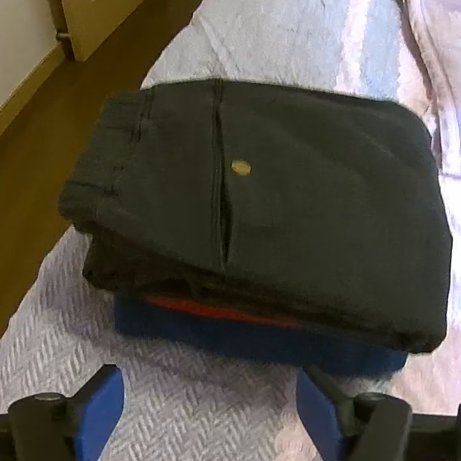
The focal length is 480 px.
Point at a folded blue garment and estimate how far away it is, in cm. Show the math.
Position in the image: (251, 337)
Edges: (114, 314), (401, 367)
Span in pixels = √((401 − 114)² + (367 − 314)²) = 292 px
Actual span ≈ 26.6 cm
Depth = focal length × actual span / span in pixels = 480 × 26.6 / 292 = 43.7 cm
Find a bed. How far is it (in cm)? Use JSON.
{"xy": [194, 428], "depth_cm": 38.9}
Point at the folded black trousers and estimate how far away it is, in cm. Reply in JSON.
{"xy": [283, 196], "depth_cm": 33.1}
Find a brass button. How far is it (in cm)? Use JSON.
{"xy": [238, 164], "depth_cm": 34.3}
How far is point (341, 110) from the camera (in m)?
0.394
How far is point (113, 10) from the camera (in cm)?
167.4
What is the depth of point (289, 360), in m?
0.425
